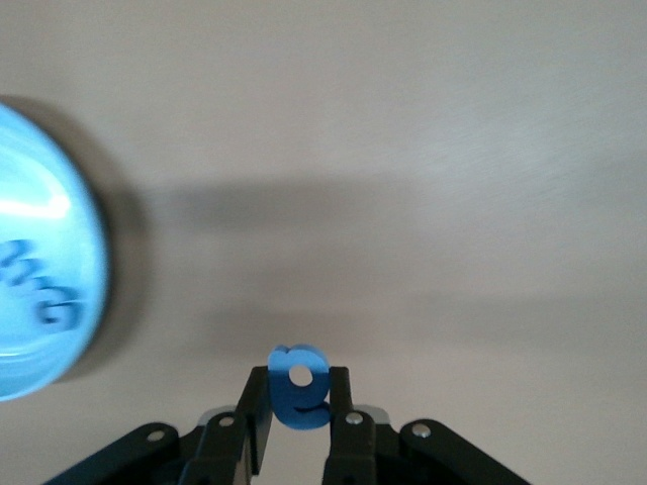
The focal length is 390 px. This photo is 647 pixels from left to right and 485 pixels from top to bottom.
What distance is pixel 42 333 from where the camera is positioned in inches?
9.95

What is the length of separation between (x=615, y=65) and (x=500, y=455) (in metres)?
0.24

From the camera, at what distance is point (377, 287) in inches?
9.47

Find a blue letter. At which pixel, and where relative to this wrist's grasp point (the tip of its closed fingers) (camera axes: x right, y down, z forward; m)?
[299,399], offset (0.002, -0.004, -0.023)

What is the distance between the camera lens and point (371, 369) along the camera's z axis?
24.9cm

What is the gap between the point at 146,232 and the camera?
249mm

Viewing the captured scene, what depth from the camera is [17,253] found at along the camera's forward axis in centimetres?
25.4

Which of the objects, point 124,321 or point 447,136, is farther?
point 124,321

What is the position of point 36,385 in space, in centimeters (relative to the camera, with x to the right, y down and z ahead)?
(-18.1, 8.9, 24.3)

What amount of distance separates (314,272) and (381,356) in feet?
0.22

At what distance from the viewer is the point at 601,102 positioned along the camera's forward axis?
21.3cm

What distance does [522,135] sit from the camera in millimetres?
219

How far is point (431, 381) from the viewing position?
24.7 centimetres

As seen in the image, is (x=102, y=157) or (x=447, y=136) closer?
(x=447, y=136)

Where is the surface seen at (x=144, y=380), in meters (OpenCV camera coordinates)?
(-0.124, 0.094, 0.266)

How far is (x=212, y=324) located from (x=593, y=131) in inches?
10.00

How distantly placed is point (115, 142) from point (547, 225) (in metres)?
0.27
